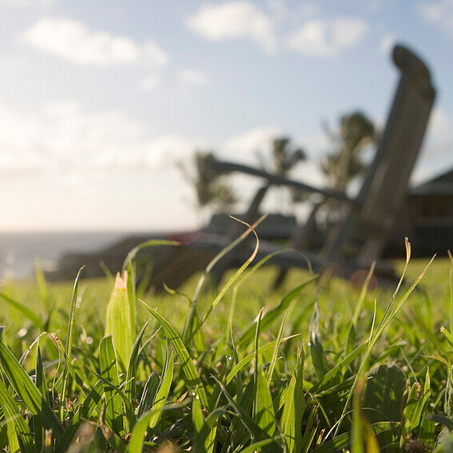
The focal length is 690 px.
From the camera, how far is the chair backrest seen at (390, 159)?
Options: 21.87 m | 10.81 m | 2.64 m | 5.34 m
2.64 m
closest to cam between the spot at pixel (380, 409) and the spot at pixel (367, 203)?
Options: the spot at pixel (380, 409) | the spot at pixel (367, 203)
the spot at pixel (380, 409)
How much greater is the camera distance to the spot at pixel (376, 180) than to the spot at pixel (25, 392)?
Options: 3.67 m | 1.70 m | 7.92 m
1.70 m
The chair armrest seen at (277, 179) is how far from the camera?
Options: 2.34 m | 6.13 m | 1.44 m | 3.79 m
2.34 m
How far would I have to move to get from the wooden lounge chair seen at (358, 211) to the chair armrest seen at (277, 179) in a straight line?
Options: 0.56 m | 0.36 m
0.36 m
